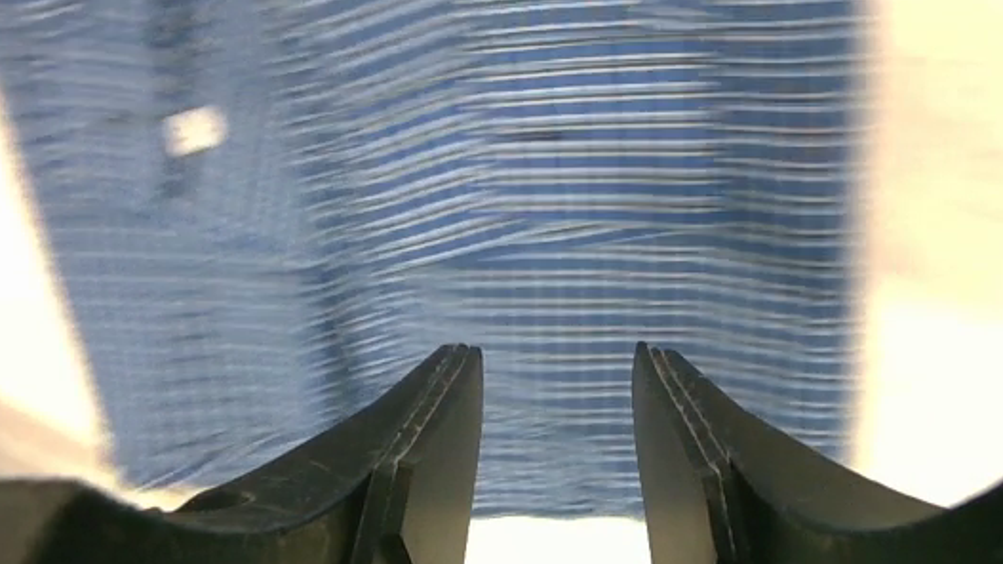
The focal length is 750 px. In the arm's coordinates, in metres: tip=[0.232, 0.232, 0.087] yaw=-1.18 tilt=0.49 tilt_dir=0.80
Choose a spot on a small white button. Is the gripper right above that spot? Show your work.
Small white button: pixel (195, 130)
Where the gripper would land: (601, 214)
Gap right in the picture ≈ -0.132 m
Gap up in the picture ≈ 0.016 m
Picture right, in the arm's axes = (cos(yaw), sin(yaw)) = (cos(-1.18), sin(-1.18)) = (0.381, -0.925)
Picture up, in the arm's axes = (-sin(yaw), cos(yaw)) = (0.925, 0.381)
Move = gap right × picture right + gap up × picture up = -0.132 × (0.381, -0.925) + 0.016 × (0.925, 0.381) = (-0.035, 0.128) m
New position = tip + move = (0.232, 0.232) + (-0.035, 0.128) = (0.197, 0.360) m
Length of the move = √((-0.035)² + 0.128²) = 0.133 m
Lined up (within 0.02 m)? 0.133 ≥ 0.02, so no
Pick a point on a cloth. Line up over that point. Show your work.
Cloth: pixel (373, 82)
Where the gripper would land: (601, 214)
Gap right in the picture ≈ -0.068 m
Gap up in the picture ≈ 0.034 m
Picture right, in the arm's axes = (cos(yaw), sin(yaw)) = (cos(-1.18), sin(-1.18)) = (0.381, -0.925)
Picture up, in the arm's axes = (-sin(yaw), cos(yaw)) = (0.925, 0.381)
Move = gap right × picture right + gap up × picture up = -0.068 × (0.381, -0.925) + 0.034 × (0.925, 0.381) = (0.006, 0.076) m
New position = tip + move = (0.232, 0.232) + (0.006, 0.076) = (0.238, 0.308) m
Length of the move = √(0.006² + 0.076²) = 0.076 m
Already lined up (within 0.02 m)? 0.076 ≥ 0.02, so no
